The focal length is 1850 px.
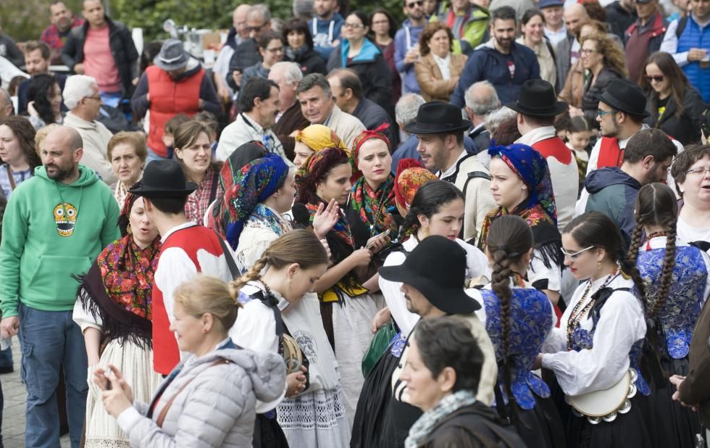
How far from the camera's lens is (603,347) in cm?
896

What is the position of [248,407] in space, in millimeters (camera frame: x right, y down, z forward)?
(-422, 723, 7328)

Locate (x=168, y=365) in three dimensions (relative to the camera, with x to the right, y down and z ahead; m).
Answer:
(-0.97, 0.73, 9.60)

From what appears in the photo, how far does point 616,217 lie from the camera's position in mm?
12132

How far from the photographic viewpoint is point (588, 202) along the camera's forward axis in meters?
12.7

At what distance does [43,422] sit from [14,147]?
308 centimetres

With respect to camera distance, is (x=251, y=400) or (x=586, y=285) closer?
(x=251, y=400)

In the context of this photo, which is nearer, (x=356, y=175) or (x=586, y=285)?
(x=586, y=285)

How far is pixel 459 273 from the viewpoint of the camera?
7.75 metres

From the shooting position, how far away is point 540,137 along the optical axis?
1300cm

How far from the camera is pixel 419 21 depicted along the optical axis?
23735 millimetres

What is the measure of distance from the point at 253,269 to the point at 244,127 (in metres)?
7.34

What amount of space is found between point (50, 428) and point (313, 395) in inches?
114

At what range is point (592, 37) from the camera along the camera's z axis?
60.7 ft

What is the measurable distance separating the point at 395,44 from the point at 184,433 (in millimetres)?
16691

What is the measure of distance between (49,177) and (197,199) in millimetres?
2482

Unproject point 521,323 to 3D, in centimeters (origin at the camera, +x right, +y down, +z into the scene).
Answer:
(75, 45, 840)

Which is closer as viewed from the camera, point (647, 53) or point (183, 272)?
point (183, 272)

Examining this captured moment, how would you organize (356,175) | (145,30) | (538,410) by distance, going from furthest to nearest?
(145,30) > (356,175) > (538,410)

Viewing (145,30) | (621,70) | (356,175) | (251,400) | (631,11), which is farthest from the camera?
(145,30)

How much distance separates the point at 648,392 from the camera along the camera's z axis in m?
9.23

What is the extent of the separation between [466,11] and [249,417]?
54.8 ft

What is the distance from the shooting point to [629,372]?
919 centimetres
